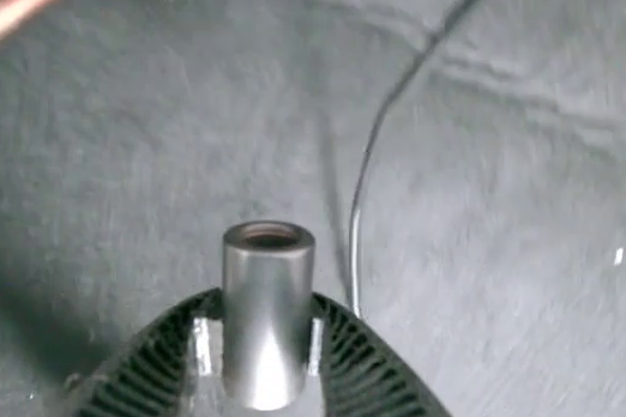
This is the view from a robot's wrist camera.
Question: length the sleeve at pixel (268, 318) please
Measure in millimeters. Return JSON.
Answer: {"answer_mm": 40}

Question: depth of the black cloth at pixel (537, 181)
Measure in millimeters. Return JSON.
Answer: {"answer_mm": 236}

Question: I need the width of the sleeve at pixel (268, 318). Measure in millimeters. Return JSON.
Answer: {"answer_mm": 18}

